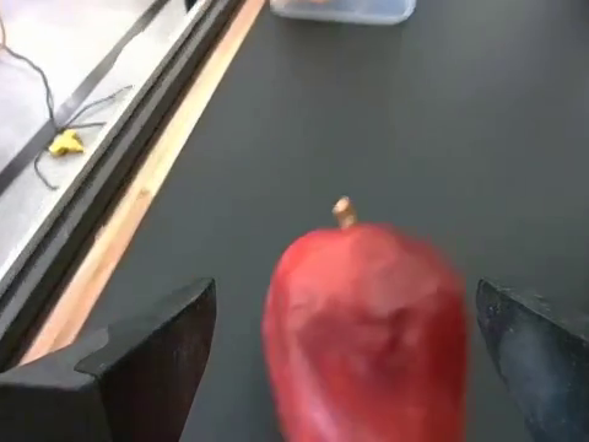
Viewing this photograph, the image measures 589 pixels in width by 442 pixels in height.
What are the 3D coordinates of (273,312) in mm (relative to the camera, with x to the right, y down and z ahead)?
(-7, 29, 127)

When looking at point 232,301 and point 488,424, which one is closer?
point 488,424

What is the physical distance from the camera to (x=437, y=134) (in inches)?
9.65

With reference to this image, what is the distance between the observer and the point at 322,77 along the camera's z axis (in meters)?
0.28

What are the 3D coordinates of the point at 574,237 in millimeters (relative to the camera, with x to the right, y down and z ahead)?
(146, 9, 198)

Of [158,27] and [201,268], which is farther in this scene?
[158,27]

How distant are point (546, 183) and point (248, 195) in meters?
0.17

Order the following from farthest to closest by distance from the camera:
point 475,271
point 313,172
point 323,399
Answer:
point 313,172, point 475,271, point 323,399

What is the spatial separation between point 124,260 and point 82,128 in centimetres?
163.4

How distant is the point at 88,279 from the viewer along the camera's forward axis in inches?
7.96

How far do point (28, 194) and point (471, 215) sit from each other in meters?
1.58

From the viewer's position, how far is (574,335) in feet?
0.23

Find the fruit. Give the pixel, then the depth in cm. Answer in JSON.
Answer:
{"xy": [365, 325], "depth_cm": 10.8}

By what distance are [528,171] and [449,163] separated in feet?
0.15

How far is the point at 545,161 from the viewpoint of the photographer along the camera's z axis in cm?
22.8

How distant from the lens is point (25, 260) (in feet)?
0.64

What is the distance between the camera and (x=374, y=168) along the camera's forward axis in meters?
0.23

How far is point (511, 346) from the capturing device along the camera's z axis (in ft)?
0.29
